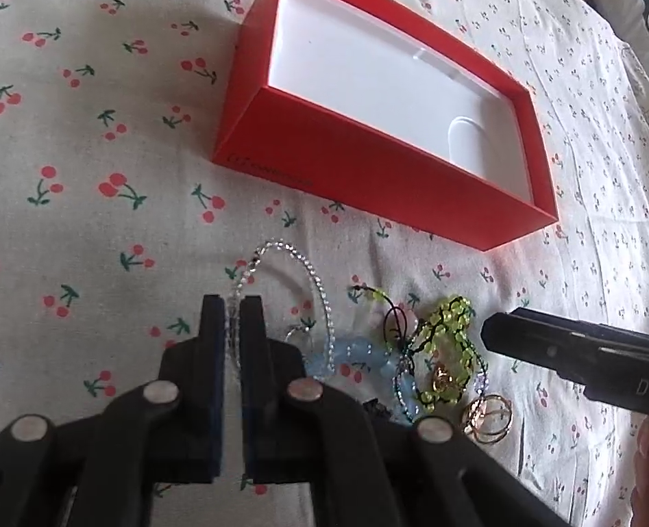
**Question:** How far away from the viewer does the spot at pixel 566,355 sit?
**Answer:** 15.7 cm

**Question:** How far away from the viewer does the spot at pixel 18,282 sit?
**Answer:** 11.7 cm

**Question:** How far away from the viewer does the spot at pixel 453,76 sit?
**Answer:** 21.6 cm

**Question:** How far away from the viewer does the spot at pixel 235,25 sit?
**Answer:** 19.4 cm

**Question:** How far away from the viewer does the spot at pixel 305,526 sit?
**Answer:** 14.8 cm

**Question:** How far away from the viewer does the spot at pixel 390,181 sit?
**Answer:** 17.8 cm

